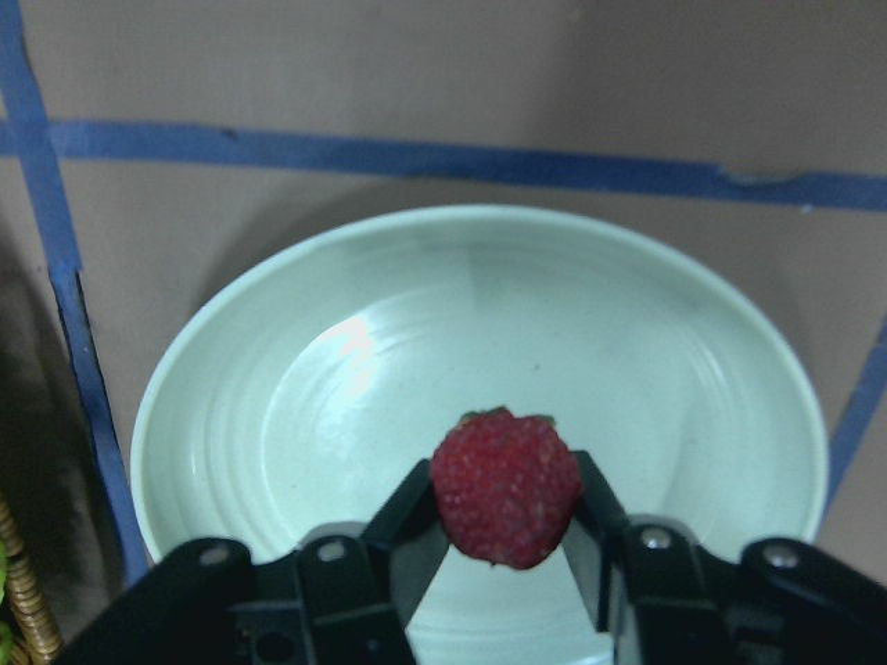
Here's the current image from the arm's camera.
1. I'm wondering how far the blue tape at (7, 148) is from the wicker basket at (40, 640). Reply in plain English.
It comes to 145 millimeters.
